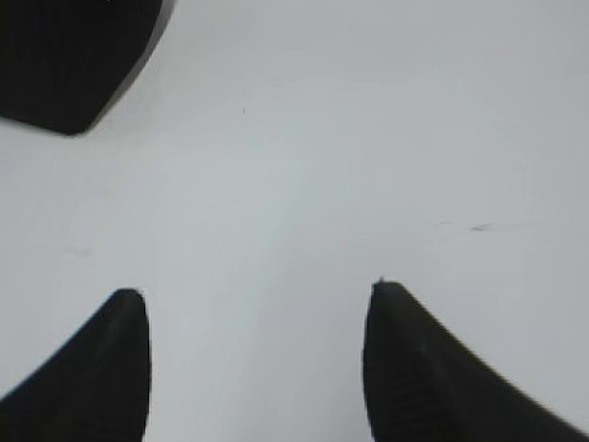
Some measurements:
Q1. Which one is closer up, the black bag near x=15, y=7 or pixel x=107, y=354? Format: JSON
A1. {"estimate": "pixel x=107, y=354"}

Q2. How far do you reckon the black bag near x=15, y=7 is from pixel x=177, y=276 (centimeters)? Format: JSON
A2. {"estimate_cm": 18.2}

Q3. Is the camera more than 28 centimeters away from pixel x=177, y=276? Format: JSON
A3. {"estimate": true}

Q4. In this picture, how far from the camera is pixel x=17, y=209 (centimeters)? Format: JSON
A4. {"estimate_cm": 37.4}

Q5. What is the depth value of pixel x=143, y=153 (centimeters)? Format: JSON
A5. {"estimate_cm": 40.4}

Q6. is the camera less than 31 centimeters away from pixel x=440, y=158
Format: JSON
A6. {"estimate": false}

